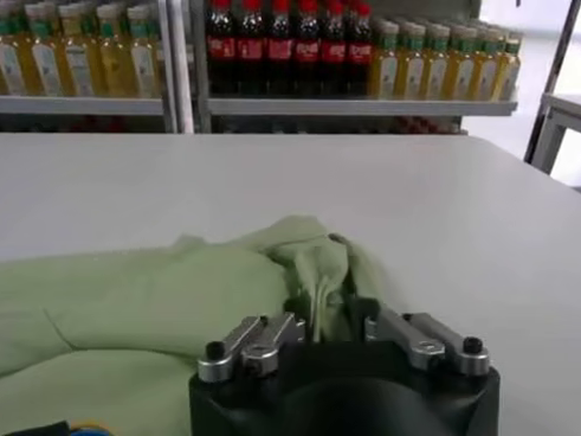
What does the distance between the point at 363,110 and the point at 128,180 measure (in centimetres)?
79.3

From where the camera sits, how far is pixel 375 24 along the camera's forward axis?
3.370 ft

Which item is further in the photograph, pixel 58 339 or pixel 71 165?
pixel 71 165

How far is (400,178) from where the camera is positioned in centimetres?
42.4

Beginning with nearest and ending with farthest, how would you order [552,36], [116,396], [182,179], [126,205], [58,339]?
[116,396]
[58,339]
[126,205]
[182,179]
[552,36]

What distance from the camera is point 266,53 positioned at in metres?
1.002

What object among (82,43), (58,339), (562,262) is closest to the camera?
(58,339)

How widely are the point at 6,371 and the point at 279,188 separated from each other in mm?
251

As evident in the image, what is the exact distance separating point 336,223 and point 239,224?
82 millimetres

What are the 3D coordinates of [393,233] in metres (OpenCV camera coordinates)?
(0.087, 0.013, 0.320)

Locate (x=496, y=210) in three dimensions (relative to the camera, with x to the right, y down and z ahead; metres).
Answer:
(0.200, -0.007, 0.361)

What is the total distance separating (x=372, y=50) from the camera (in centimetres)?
103.7

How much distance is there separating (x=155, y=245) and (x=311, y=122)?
105.6cm

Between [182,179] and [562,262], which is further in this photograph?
[182,179]

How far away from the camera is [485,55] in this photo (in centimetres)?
103.8

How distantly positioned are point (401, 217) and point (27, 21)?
1053 millimetres

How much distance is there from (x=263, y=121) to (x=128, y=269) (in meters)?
1.046

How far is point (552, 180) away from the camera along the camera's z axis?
424 mm

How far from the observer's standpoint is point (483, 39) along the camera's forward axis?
1.023 metres

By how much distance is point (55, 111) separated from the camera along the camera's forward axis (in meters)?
0.983

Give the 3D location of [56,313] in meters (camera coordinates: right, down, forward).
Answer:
(-0.127, 0.052, 0.221)

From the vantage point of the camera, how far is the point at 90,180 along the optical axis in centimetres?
38.9

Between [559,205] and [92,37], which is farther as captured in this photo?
[92,37]
